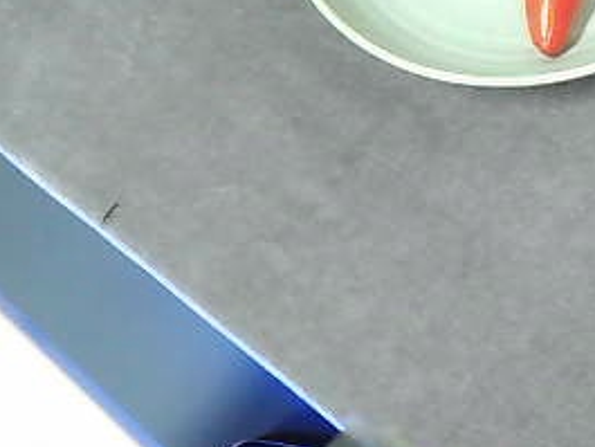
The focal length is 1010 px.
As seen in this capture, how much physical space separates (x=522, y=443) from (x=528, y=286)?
0.179 feet

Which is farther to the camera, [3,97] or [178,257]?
[3,97]

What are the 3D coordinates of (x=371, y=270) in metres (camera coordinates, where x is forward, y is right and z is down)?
(0.371, 0.027, 0.017)

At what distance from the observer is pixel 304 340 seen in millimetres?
372

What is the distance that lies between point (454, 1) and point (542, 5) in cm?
4.2

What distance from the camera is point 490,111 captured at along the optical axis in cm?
37.4

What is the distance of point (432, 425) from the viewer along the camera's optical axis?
1.132 ft

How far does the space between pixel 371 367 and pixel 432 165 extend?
0.259ft

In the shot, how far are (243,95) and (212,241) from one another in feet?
0.20

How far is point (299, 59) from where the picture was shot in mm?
410

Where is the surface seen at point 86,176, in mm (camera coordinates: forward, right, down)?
(427, -87, -19)

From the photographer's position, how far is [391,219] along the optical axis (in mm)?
375

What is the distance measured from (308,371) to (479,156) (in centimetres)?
10.1

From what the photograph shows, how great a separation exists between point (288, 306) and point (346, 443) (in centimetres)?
25.5

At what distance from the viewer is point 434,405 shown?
0.35m

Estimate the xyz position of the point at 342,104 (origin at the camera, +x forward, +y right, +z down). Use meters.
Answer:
(0.397, 0.018, -0.047)

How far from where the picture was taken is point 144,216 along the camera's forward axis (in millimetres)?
411

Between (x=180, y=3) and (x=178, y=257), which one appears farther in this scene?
(x=180, y=3)

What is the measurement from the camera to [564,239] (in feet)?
1.14

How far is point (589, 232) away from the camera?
34.6 cm
